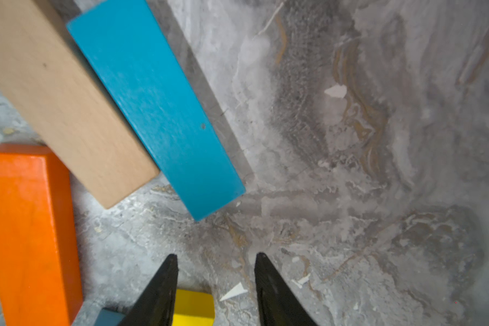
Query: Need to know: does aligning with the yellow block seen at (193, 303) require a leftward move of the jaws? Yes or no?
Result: Yes
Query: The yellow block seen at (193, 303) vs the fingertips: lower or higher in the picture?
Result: Lower
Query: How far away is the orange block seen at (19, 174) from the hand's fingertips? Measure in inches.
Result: Approximately 3.7 inches
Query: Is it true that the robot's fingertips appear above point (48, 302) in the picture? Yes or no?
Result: Yes
